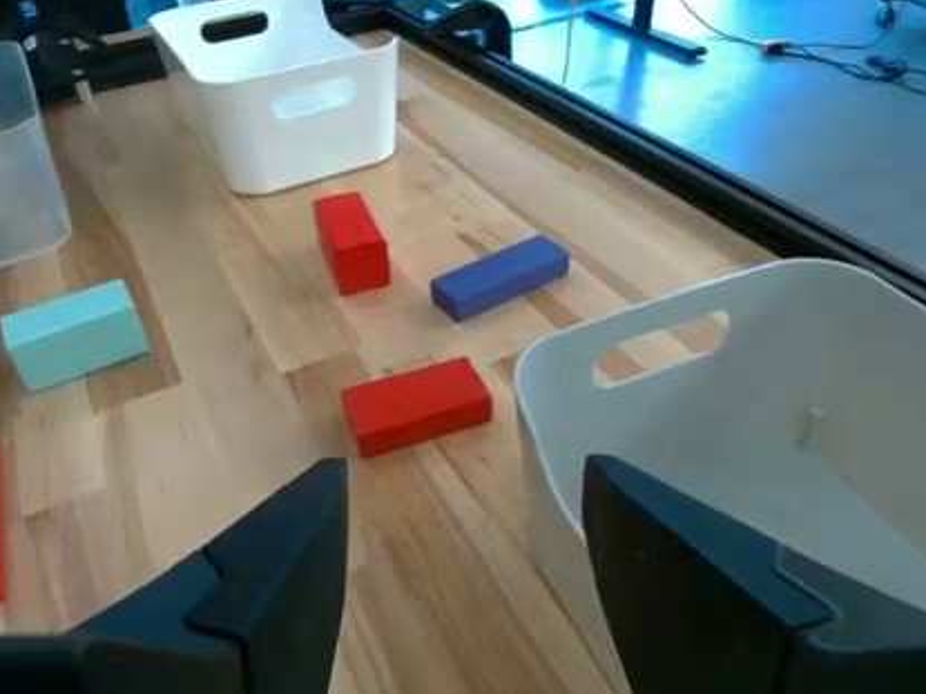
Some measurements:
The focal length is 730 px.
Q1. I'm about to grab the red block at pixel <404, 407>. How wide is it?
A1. 3 cm.

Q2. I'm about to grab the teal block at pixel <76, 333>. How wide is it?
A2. 4 cm.

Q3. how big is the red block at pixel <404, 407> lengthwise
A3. 6 cm.

